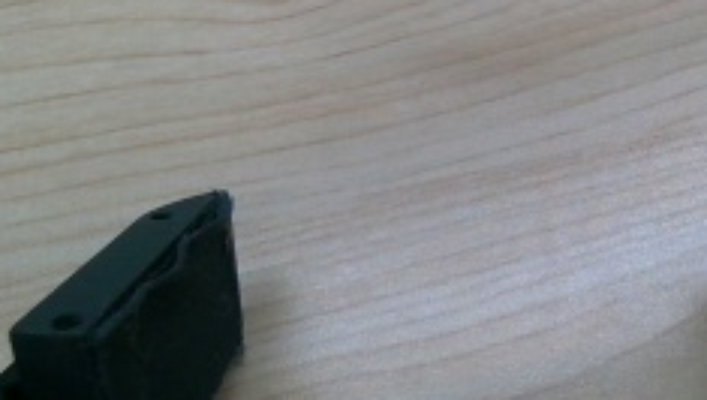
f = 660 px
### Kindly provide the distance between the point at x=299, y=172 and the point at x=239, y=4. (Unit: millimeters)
43 millimetres

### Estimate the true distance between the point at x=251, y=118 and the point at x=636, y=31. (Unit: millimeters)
76 millimetres

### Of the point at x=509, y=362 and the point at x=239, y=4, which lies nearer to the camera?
the point at x=509, y=362

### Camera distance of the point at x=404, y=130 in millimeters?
118 millimetres

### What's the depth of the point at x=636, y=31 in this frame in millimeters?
122 millimetres

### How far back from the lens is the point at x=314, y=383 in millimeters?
99 millimetres

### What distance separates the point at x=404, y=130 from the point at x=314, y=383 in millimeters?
47 millimetres

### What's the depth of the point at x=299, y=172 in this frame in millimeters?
116 millimetres

